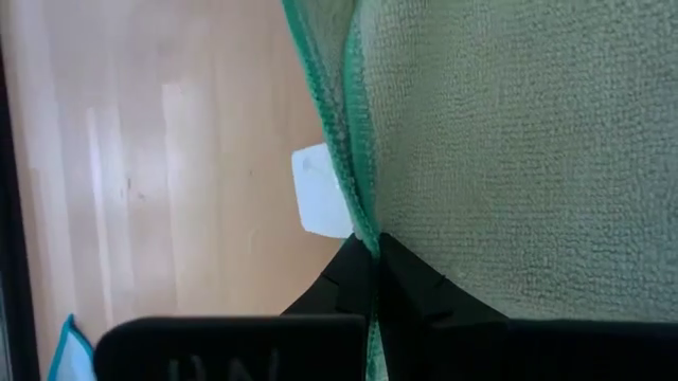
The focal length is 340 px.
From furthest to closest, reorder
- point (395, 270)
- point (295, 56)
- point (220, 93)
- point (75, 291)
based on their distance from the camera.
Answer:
point (75, 291) → point (220, 93) → point (295, 56) → point (395, 270)

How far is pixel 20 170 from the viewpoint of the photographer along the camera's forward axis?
0.32 metres

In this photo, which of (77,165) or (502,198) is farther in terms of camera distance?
(77,165)

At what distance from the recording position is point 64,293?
0.29 m

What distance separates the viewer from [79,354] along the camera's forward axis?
0.913 feet

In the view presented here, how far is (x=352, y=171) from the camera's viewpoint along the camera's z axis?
0.12m

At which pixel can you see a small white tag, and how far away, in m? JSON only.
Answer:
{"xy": [317, 191], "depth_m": 0.145}

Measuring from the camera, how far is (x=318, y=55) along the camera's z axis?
0.13 m

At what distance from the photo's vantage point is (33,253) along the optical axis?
32.0 centimetres

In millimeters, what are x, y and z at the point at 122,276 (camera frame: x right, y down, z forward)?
(-155, 58, 240)

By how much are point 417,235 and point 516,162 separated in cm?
3.9

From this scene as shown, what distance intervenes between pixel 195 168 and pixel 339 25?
0.365 feet

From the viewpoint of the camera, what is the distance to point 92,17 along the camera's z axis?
228 mm

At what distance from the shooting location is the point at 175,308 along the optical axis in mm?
210

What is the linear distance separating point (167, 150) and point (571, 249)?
20.0 centimetres

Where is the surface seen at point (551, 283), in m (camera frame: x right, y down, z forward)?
(0.062, 0.027, 0.101)

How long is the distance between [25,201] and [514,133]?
409mm

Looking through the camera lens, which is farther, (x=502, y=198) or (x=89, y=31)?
(x=89, y=31)
